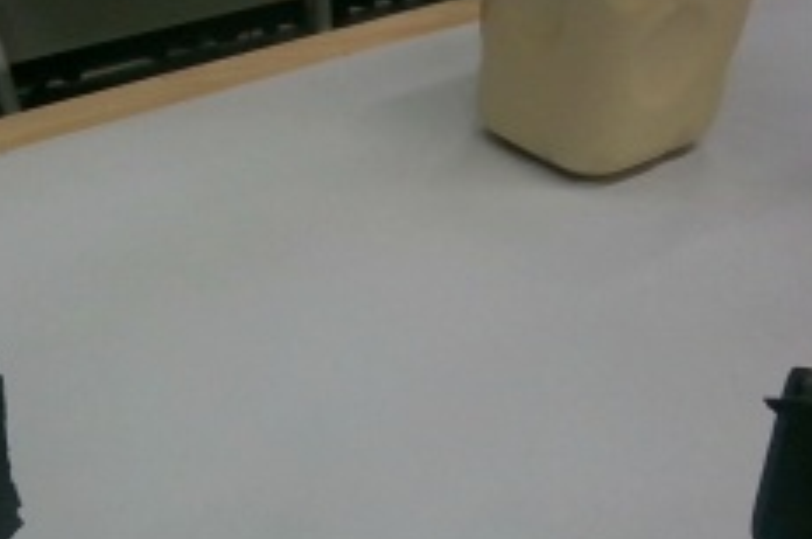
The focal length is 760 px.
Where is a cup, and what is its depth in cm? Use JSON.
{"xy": [610, 50], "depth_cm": 27.4}
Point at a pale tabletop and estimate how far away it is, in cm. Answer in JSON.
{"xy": [323, 470], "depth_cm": 20.7}
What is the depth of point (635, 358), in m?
0.23
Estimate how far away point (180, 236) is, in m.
0.30
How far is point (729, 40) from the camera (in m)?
0.29
